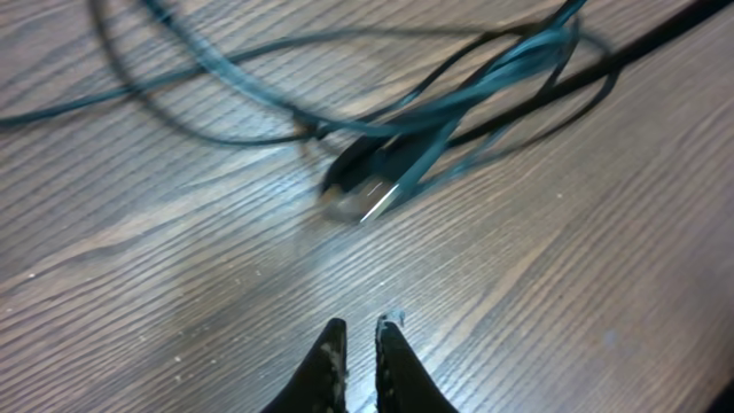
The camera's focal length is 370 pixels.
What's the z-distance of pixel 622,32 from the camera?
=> 320 mm
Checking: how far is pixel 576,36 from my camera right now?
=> 307 mm
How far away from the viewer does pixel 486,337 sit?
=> 265 mm
